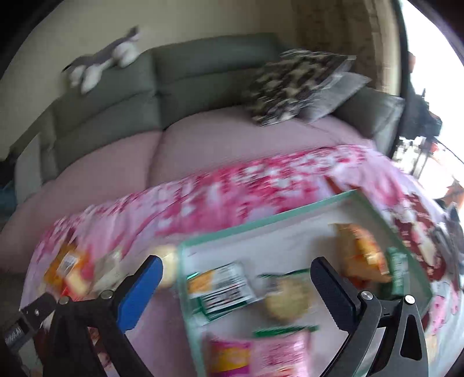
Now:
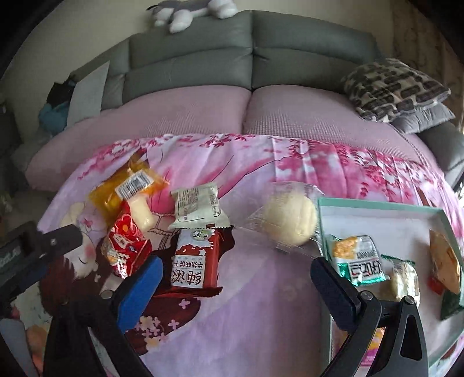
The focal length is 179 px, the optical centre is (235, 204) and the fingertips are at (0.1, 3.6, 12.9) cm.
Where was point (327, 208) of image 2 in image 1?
[194, 248]
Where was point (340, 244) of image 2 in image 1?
[193, 281]
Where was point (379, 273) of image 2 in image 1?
[241, 298]
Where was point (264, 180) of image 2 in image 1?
[151, 234]
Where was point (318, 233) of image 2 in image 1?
[176, 275]
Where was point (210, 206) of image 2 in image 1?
[112, 269]
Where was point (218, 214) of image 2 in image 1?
[117, 274]
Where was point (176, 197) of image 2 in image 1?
[95, 266]
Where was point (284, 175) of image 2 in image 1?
[167, 223]
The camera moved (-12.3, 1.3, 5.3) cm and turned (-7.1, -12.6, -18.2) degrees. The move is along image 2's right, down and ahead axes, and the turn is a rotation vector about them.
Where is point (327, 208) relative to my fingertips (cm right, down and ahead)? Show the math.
Match in image 1: (194, 248)
Lens distortion: too large to triangulate
Depth by eye: about 19.1 cm
Right of the camera: about 10.9 cm
Down from the camera: about 0.5 cm
From the fingertips = (right, down, depth) - fingertips = (10.9, 0.5, 19.1) - (0.1, 3.6, 12.9) = (10.8, -3.1, 6.2) cm
Between the fingers? no
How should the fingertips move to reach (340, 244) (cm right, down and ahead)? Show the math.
Match in image 1: (193, 281)
Lens distortion: too large to triangulate
Depth by eye: about 14.3 cm
Right of the camera: about 9.9 cm
Down from the camera: about 3.7 cm
From the fingertips = (right, down, depth) - fingertips = (9.9, 3.7, 14.3) - (0.1, 3.6, 12.9) = (9.8, 0.1, 1.4) cm
Between the fingers? no
